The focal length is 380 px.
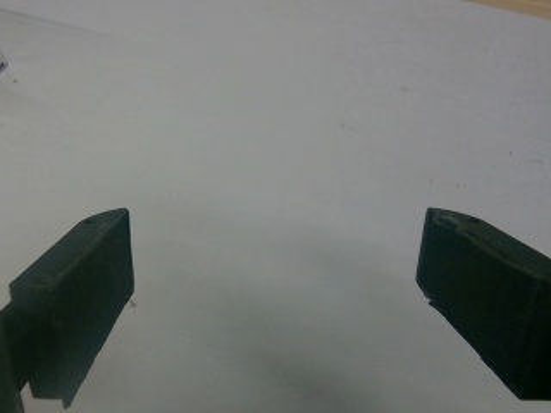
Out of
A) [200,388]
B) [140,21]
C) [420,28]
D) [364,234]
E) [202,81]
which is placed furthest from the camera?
[420,28]

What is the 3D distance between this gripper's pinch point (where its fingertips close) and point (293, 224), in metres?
0.053

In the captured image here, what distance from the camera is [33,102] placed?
193 millimetres

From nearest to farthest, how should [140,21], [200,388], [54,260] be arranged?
[54,260]
[200,388]
[140,21]

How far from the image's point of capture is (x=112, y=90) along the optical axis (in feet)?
0.673

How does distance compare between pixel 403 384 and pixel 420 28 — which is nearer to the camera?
pixel 403 384

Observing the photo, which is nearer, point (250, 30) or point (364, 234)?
point (364, 234)

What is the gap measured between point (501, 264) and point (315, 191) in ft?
0.351

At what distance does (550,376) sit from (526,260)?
0.067ft

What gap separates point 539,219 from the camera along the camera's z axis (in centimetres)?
18.2

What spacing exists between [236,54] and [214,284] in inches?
6.22

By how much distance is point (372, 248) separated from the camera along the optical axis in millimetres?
162

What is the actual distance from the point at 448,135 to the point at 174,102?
150mm

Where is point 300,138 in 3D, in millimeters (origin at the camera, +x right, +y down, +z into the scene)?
(13, -35, 197)

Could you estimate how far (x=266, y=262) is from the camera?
0.500ft

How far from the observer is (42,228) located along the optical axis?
0.150 metres

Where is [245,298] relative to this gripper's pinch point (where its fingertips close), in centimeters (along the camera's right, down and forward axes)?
(-1.0, 2.9, 3.0)

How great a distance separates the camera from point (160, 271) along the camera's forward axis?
0.145 metres

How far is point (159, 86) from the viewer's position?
21.1 cm

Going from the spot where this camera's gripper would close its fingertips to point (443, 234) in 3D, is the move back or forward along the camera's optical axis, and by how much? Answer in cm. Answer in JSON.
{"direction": "back", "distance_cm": 2.3}

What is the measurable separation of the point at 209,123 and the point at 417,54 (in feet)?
0.497

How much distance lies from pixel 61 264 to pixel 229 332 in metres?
0.080

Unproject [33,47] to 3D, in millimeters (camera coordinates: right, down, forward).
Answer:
(-154, -101, 223)

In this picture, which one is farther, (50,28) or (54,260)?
(50,28)

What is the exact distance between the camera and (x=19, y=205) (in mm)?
155

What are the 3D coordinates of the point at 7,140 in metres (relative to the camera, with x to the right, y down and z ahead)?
(-0.134, -0.033, 0.175)

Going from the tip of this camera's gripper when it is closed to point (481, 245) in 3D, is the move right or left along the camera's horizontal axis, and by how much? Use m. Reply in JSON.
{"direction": "right", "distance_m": 0.044}
